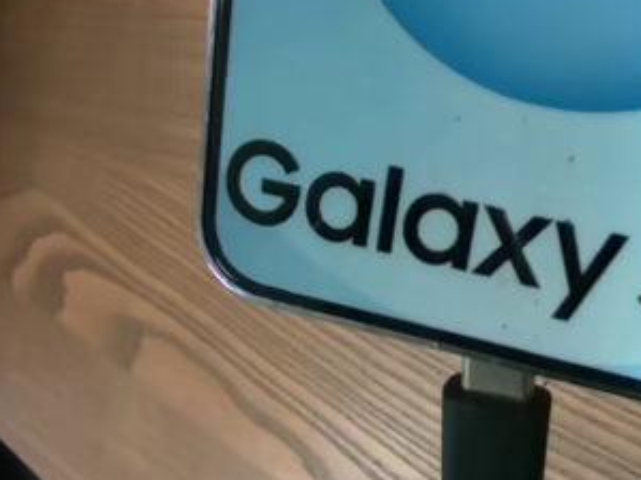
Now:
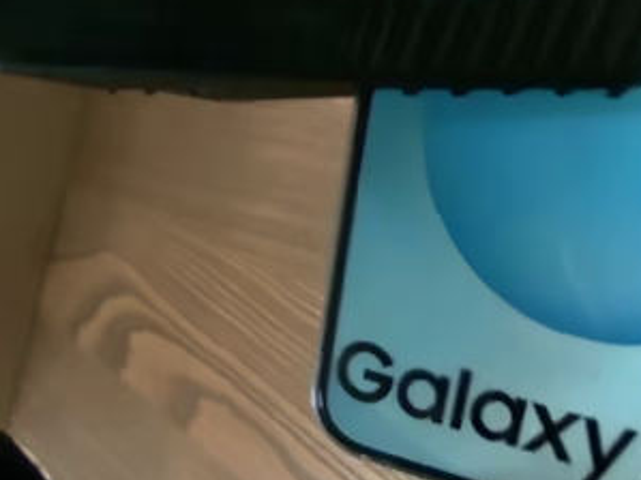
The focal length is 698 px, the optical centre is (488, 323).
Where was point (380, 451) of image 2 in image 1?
moved
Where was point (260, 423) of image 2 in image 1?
[205, 359]
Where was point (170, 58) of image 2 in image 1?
moved
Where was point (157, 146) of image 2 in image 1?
[77, 69]
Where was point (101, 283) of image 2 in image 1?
[30, 222]
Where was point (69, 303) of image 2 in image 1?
out of view
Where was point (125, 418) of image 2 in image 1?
[66, 363]
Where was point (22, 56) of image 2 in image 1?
moved
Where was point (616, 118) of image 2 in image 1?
out of view
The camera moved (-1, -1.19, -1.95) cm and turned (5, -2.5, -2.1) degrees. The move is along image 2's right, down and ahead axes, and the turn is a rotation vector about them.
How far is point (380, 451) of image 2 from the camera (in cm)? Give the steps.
Match in image 1: it moved, so can't triangulate
Depth ~ 9.8 cm
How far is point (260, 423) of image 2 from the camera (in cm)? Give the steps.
Match in image 1: (205, 359)
Lens distortion: small
Corrected for the turn = (205, 359) rotated by (-5, 2.5, 2.1) degrees = (236, 410)
Parallax in x = 236 - 260 = -24 px
Pixels from centre = 236 - 488 = -252 px
Depth = (focal length * move right - pixels from centre * move ahead) / parallax = (698 * (-1) - (-252) * (-1.95)) / (-24) = (-698 - 491.4) / (-24) = -1189.4 / (-24) = 49.6 cm
